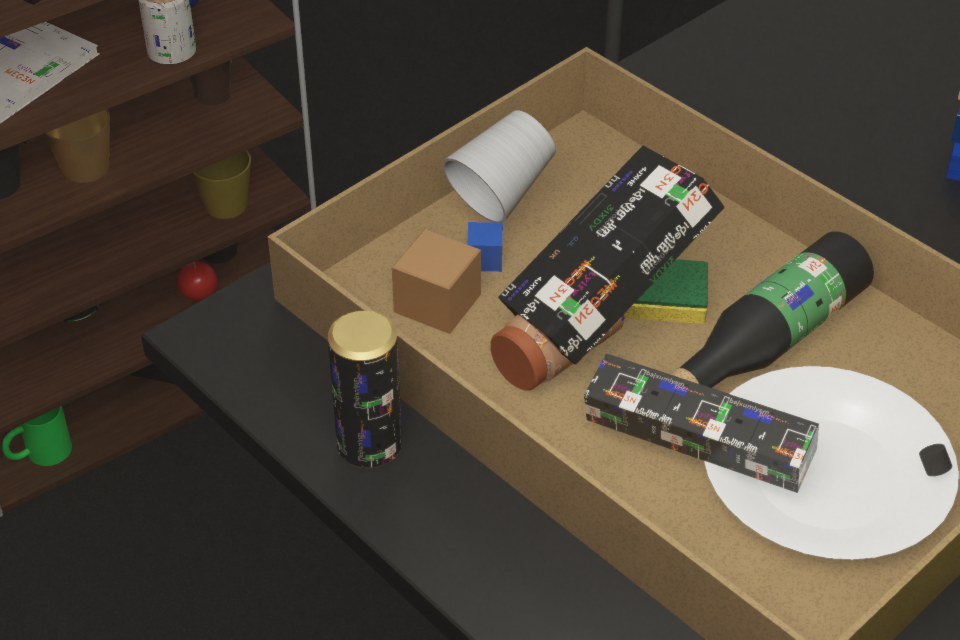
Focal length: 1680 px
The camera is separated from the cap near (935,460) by one hundred thirty-two centimetres.
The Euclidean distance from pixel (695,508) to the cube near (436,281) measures twenty-nine centimetres.
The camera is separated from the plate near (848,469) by one hundred thirty-five centimetres.
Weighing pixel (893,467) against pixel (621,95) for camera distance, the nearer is pixel (893,467).
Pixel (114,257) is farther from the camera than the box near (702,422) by one hundred five centimetres.
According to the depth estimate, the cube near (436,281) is one hundred forty-three centimetres from the camera.
